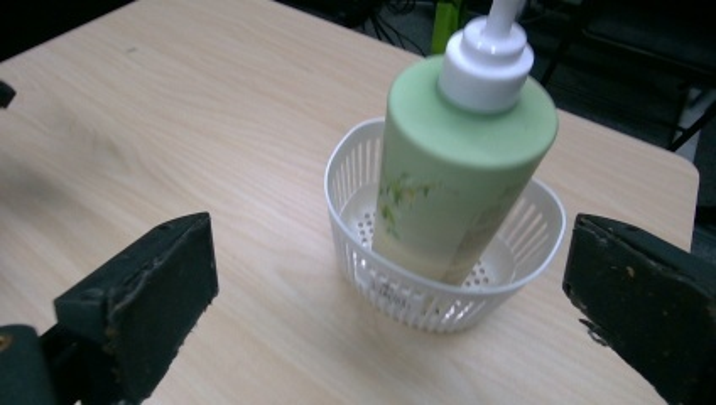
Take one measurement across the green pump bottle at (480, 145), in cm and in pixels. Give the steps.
Actual size ≈ 7.3 cm
Opposite edges: (391, 89), (530, 176)
Apparent size = √((530 − 391)² + (176 − 89)²) = 164 px
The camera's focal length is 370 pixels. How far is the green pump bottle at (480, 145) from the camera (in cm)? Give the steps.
Distance = focal length × actual size / apparent size = 370 × 7.3 / 164 = 16.5 cm
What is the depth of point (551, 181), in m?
0.39
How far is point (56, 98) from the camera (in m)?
0.45
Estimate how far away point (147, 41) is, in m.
0.53
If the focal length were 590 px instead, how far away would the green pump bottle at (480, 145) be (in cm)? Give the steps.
Distance = focal length × actual size / apparent size = 590 × 7.3 / 164 = 26.3 cm
